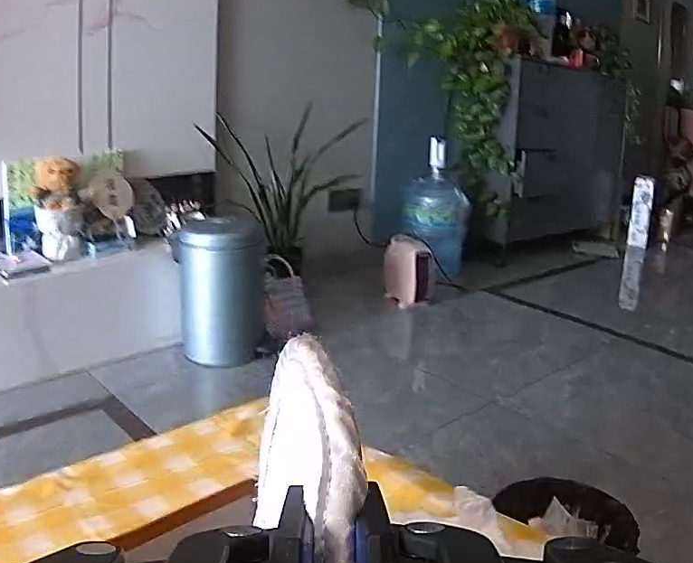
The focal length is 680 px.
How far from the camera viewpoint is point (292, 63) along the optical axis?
7.826 ft

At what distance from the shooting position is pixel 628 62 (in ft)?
11.28

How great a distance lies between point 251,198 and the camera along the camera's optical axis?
93.35 inches

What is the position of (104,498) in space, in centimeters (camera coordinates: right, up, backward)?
(-23.6, -20.8, -60.3)

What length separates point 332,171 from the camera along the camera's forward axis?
2623 millimetres

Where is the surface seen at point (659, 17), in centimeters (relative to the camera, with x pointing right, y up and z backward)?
(214.9, 186.6, -407.0)

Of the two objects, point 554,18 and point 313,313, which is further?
point 554,18

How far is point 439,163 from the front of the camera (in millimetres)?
2783

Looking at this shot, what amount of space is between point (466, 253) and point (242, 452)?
8.045 ft

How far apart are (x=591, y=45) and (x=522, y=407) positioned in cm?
242.0

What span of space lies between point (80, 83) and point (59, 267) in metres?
0.57

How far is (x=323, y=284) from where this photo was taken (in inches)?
100.62

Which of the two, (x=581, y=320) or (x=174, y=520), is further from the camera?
(x=581, y=320)

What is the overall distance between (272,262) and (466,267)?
1077 millimetres

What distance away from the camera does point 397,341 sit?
6.942 ft

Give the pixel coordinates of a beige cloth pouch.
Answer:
[315, 460]

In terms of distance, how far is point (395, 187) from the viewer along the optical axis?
9.331ft

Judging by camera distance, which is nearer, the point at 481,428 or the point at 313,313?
the point at 481,428
